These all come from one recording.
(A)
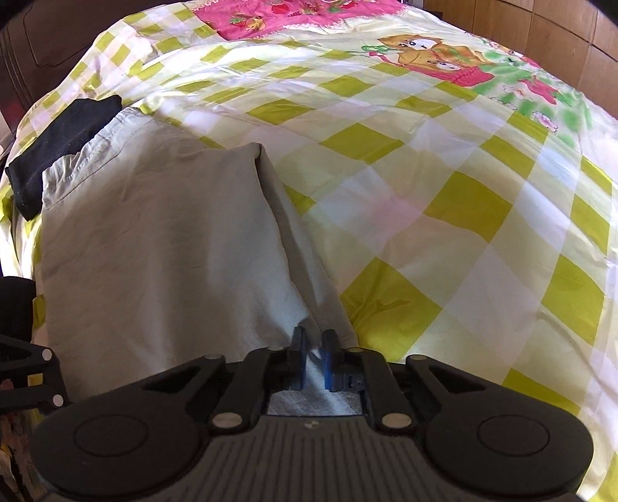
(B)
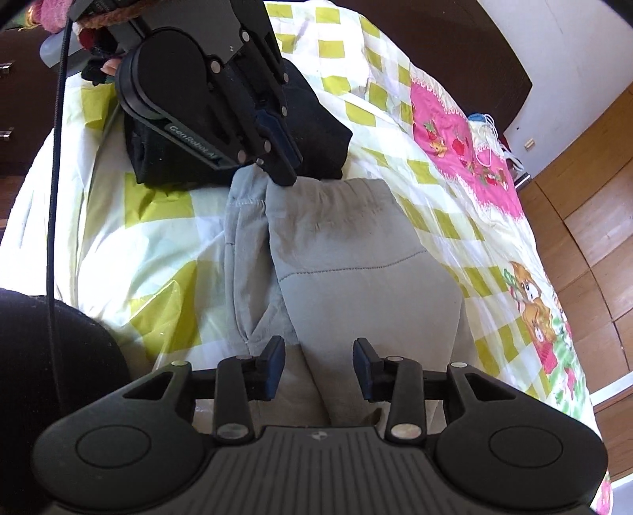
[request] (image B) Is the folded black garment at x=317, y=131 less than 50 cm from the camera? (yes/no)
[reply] yes
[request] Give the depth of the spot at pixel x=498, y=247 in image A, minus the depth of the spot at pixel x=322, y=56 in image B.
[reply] -33.4 cm
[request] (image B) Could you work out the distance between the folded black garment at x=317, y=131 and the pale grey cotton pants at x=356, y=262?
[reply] 16.6 cm
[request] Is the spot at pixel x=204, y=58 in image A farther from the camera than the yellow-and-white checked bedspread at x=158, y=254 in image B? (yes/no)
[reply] yes
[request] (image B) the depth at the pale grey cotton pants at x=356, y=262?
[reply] 23.0 cm
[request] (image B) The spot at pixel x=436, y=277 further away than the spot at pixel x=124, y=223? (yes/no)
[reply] yes
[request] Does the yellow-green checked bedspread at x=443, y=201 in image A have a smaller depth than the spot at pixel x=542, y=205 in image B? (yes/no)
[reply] yes
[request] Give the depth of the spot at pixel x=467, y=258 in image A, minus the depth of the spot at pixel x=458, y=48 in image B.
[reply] -61.8 cm
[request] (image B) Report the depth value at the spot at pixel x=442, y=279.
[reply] 24.9 cm
